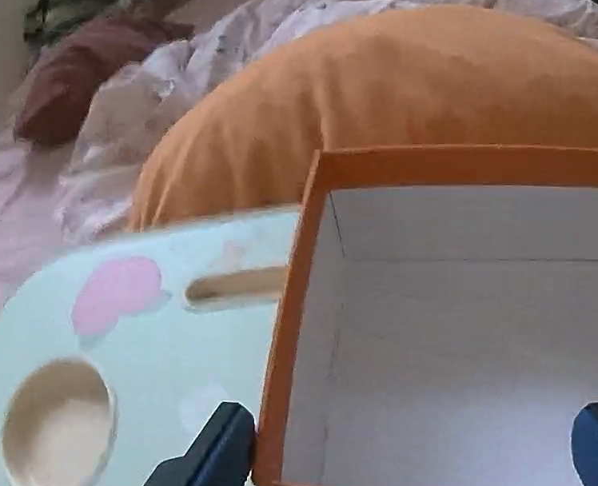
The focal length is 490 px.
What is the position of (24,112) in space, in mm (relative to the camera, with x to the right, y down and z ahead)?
(-522, -244, 791)

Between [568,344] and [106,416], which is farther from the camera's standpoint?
[106,416]

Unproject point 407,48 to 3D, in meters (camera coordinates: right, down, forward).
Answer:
(0.064, -0.125, 0.291)

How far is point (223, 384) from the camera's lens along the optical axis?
0.206 meters

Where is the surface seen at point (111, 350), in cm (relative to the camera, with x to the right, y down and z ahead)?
(-9.7, 5.1, 23.3)

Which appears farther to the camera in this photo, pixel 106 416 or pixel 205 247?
pixel 205 247

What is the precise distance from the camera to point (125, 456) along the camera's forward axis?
19.3 cm

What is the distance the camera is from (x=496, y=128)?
0.842ft

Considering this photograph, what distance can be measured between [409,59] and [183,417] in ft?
0.778

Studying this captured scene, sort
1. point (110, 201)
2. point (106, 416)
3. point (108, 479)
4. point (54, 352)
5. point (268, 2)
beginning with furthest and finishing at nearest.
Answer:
point (268, 2)
point (110, 201)
point (54, 352)
point (106, 416)
point (108, 479)

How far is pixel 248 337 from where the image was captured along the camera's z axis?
0.723 feet

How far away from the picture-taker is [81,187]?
51.7 cm

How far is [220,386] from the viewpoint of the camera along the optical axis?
206 mm

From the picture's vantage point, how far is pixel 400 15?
32.4cm

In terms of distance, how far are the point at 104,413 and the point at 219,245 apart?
0.349 ft

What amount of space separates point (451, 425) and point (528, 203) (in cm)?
9.5

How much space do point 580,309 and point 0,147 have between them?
1109 millimetres

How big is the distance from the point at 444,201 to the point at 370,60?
0.140 meters

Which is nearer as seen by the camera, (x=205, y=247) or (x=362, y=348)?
(x=362, y=348)

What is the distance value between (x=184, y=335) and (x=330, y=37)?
8.61 inches

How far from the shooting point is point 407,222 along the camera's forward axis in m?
0.205

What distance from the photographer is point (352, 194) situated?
0.204m

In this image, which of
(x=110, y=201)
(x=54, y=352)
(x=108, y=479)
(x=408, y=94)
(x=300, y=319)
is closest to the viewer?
(x=300, y=319)
